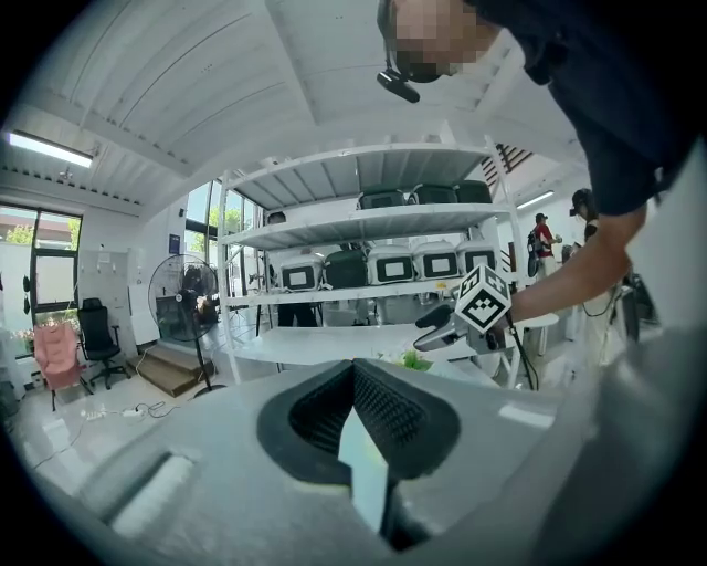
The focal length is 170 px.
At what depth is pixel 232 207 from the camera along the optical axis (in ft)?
15.558

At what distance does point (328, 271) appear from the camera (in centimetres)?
105.8

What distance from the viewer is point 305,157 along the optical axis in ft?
2.920

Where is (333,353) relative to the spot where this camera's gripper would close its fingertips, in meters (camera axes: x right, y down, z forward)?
(-0.119, 0.413, 0.870)

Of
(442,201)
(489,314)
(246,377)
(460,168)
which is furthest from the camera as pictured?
(246,377)

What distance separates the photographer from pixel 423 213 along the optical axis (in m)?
0.837

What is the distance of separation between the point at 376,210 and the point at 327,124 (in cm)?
145.1

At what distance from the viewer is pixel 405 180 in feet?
4.153

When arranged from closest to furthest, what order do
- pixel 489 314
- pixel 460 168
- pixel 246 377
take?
1. pixel 489 314
2. pixel 460 168
3. pixel 246 377

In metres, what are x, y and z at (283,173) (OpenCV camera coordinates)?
(-0.466, -0.728, 0.993)

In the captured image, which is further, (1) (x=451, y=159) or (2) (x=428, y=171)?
(2) (x=428, y=171)

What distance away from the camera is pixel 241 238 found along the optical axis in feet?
3.126

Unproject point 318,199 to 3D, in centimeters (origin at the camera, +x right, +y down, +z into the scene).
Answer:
(-30.7, -75.3, 148.8)

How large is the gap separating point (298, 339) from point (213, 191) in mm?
5753

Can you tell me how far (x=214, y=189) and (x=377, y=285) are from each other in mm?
6103

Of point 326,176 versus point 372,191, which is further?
point 326,176

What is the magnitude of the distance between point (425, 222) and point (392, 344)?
0.876 meters

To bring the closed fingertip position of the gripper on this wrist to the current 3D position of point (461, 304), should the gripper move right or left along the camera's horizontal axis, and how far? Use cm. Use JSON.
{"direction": "right", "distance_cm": 16.2}

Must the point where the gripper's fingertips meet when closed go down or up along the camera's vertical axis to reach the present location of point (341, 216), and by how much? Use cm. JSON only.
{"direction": "up", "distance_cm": 39.2}

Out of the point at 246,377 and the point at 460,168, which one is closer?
the point at 460,168

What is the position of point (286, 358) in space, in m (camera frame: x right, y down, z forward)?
(-0.397, 0.499, 0.935)

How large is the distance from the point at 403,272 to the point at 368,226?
0.394 meters

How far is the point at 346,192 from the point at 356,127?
32.35 inches

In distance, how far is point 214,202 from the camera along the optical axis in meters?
4.072

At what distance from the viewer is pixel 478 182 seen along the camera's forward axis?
890 millimetres

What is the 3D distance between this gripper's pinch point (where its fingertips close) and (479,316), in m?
0.217

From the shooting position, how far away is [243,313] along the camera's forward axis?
177.23 inches
